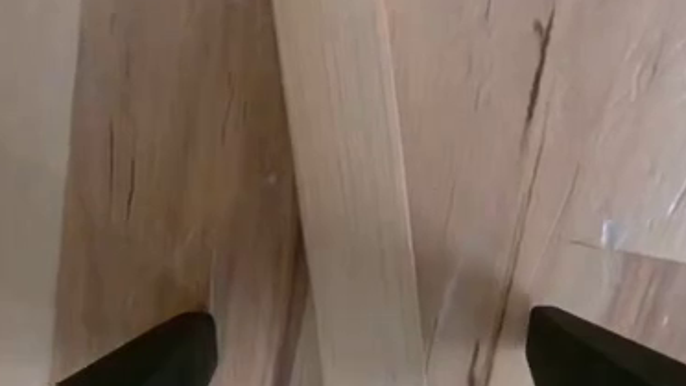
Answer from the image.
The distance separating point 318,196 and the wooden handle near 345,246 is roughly 1 cm.
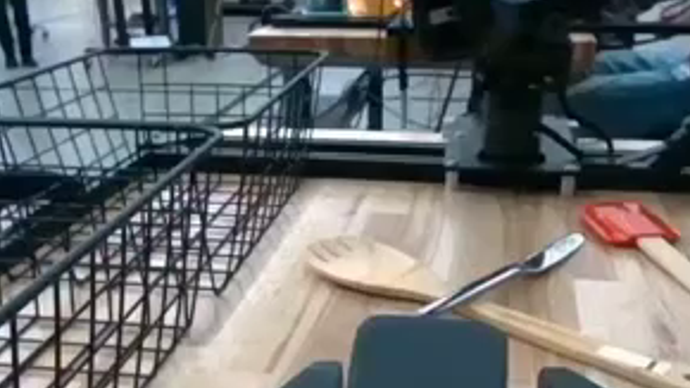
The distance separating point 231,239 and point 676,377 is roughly 29 cm.
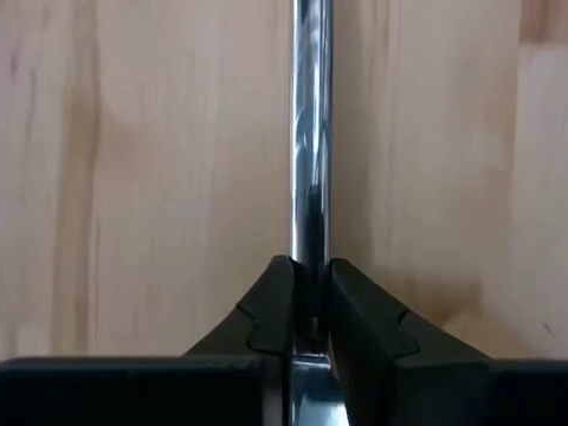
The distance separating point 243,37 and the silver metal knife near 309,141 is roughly 3 cm.
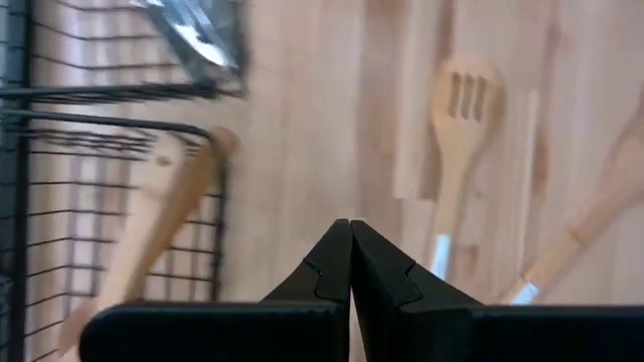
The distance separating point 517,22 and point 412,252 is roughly 24 cm.
